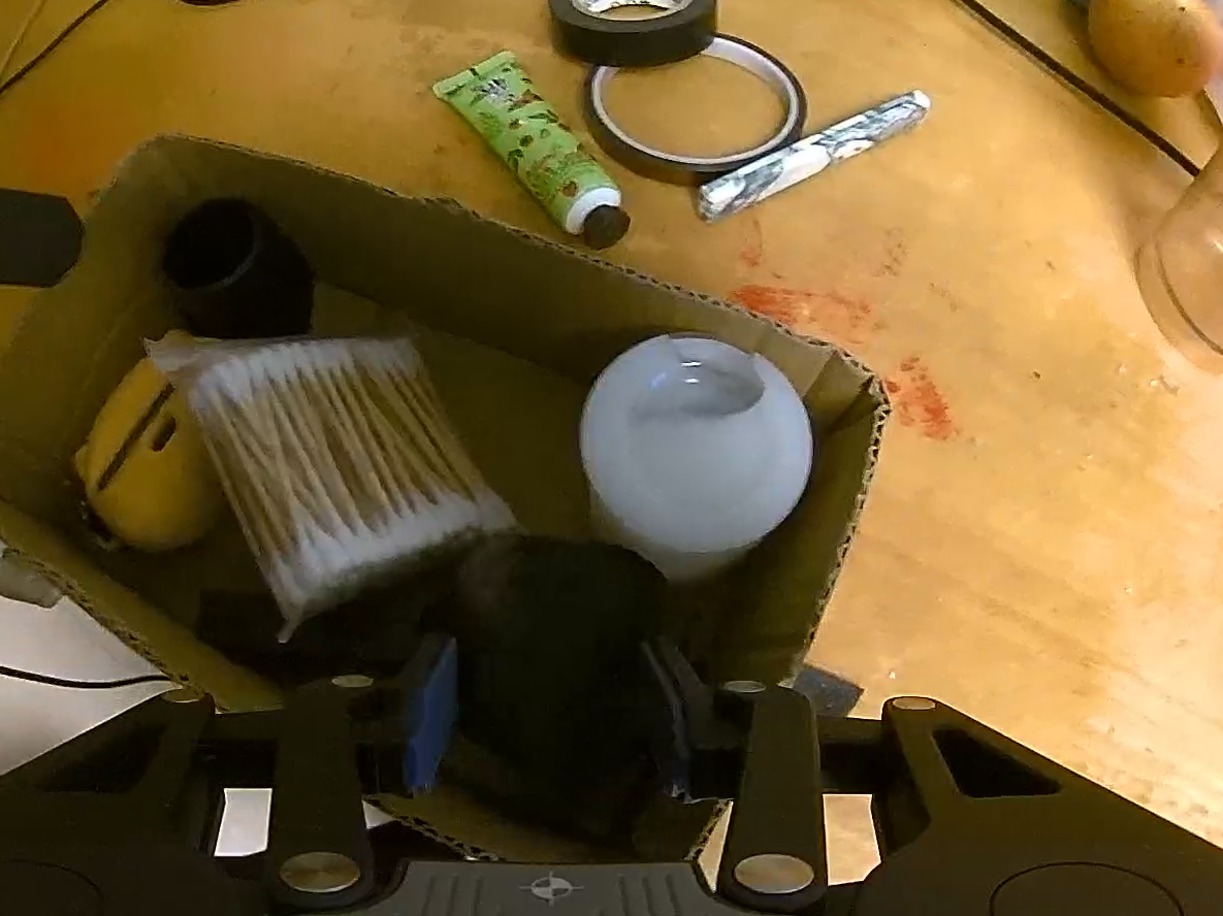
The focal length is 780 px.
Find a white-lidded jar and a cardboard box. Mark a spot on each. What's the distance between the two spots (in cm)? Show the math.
White-lidded jar: pixel (695, 446), depth ≈ 17.7 cm
Cardboard box: pixel (845, 467), depth ≈ 17.2 cm
Offset in the image plane ≈ 3.6 cm
Depth offset = 17.7 - 17.2 = 0.5 cm
Total distance = √(offset in the image plane² + depth offset²) = √(3.6² + 0.5²) = 3.6 cm
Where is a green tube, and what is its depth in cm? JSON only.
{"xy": [530, 143], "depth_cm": 26.5}
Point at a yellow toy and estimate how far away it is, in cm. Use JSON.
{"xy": [145, 467], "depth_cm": 20.7}
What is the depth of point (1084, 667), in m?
0.21
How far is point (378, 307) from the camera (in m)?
0.26
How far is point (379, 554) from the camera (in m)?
0.19
